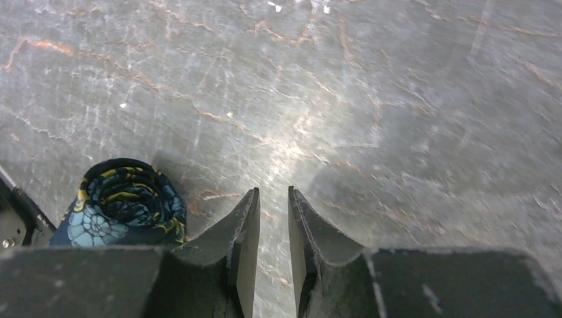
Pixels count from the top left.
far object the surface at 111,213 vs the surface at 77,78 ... The surface at 77,78
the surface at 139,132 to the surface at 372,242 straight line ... 19.6 cm
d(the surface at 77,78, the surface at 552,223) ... 35.3 cm
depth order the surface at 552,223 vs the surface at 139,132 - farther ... The surface at 139,132
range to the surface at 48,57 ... 27.8 cm
